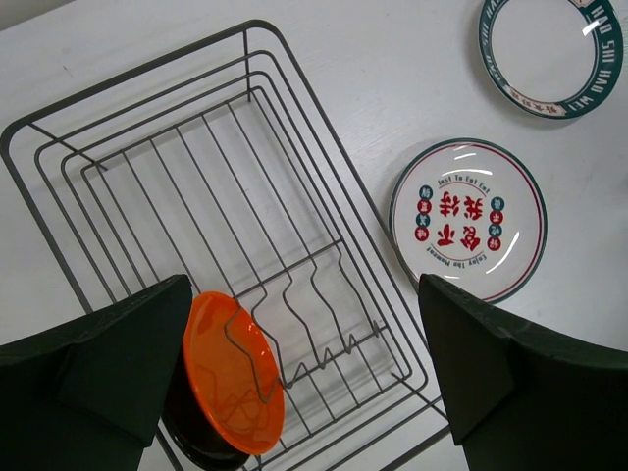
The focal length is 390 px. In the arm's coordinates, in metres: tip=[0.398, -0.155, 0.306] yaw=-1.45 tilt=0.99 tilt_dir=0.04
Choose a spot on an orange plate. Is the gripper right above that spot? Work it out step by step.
Orange plate: at (219, 368)
Going straight down, the gripper lands at: (278, 280)
Offset right in the picture ≈ -0.055 m
Offset up in the picture ≈ -0.077 m
Picture right, in the arm's axes = (cos(yaw), sin(yaw)) = (cos(-1.45), sin(-1.45)) = (0.121, -0.993)
Picture up, in the arm's axes = (-sin(yaw), cos(yaw)) = (0.993, 0.121)
Move = offset right × picture right + offset up × picture up = -0.055 × (0.121, -0.993) + (-0.077) × (0.993, 0.121) = (-0.083, 0.045) m
New position = tip + move = (0.398, -0.155) + (-0.083, 0.045) = (0.315, -0.110) m
Distance to move = √((-0.083)² + 0.045²) = 0.094 m
Lined up (within 0.02 m)? 0.094 ≥ 0.02, so no
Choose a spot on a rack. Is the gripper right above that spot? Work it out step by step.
Rack: at (201, 164)
Going straight down, the gripper lands at: (278, 280)
Offset right in the picture ≈ -0.087 m
Offset up in the picture ≈ 0.128 m
Picture right, in the arm's axes = (cos(yaw), sin(yaw)) = (cos(-1.45), sin(-1.45)) = (0.121, -0.993)
Picture up, in the arm's axes = (-sin(yaw), cos(yaw)) = (0.993, 0.121)
Move = offset right × picture right + offset up × picture up = -0.087 × (0.121, -0.993) + 0.128 × (0.993, 0.121) = (0.117, 0.102) m
New position = tip + move = (0.398, -0.155) + (0.117, 0.102) = (0.515, -0.053) m
Distance to move = √(0.117² + 0.102²) = 0.155 m
Lined up (within 0.02 m)? 0.155 ≥ 0.02, so no
